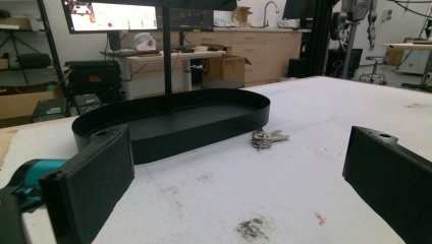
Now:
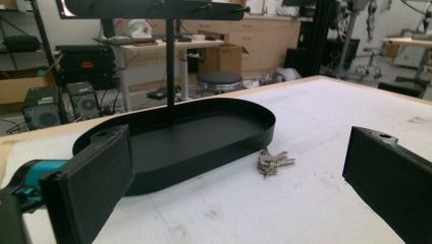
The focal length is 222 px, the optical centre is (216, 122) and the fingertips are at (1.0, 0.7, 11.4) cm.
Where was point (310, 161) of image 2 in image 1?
[304, 137]
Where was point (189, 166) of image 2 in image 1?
[182, 138]
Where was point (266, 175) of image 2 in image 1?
[260, 148]
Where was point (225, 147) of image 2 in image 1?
[218, 124]
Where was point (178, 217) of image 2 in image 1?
[170, 180]
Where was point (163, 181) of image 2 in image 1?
[158, 153]
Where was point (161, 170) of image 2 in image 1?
[155, 140]
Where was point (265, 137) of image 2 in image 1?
[259, 117]
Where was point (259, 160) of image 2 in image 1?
[252, 135]
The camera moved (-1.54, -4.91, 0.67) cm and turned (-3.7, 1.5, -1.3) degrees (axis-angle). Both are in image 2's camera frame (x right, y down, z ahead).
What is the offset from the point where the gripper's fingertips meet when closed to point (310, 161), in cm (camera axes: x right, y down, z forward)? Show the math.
In image 1: (304, 137)
Lens distortion: small
With the camera's turn undone = (304, 137) rotated by (3.7, -1.5, 1.3) degrees = (297, 124)
Shift in y = 124 - 161 = -37 px
Pixels from centre = 124 - 122 = 2 px
Depth = (focal length * move down - pixels from centre * move ahead) / shift = (222 * (-4.91) - 2 * 0.67) / (-37) = (-1090.02 - 1.34) / (-37) = -1091.36 / (-37) = 29.5 cm
Right of the camera = (x - centre x) * depth / focal length = (310 - 216) * 29.5 / 222 = 12.5 cm
Down from the camera = (y - centre y) * depth / focal length = (161 - 122) * 29.5 / 222 = 5.2 cm
From the fingertips = (right, down, depth) - fingertips = (12.5, 5.2, 29.5) - (1.0, 0.7, 11.4) = (11.5, 4.5, 18.1) cm
Between the fingers? no
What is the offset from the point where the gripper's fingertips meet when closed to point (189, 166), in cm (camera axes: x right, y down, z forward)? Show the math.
In image 1: (182, 138)
Lens distortion: small
With the camera's turn undone = (182, 138) rotated by (3.7, -1.5, 1.3) degrees = (176, 123)
Shift in y = 123 - 166 = -43 px
Pixels from centre = 123 - 122 = 1 px
Depth = (focal length * move down - pixels from centre * move ahead) / shift = (222 * (-4.91) - 1 * 0.67) / (-43) = (-1090.02 - 0.67) / (-43) = -1090.69 / (-43) = 25.4 cm
Right of the camera = (x - centre x) * depth / focal length = (189 - 216) * 25.4 / 222 = -3.1 cm
Down from the camera = (y - centre y) * depth / focal length = (166 - 122) * 25.4 / 222 = 5.0 cm
From the fingertips = (right, down, depth) - fingertips = (-3.1, 5.0, 25.4) - (1.0, 0.7, 11.4) = (-4.1, 4.3, 14.0) cm
Between the fingers? no
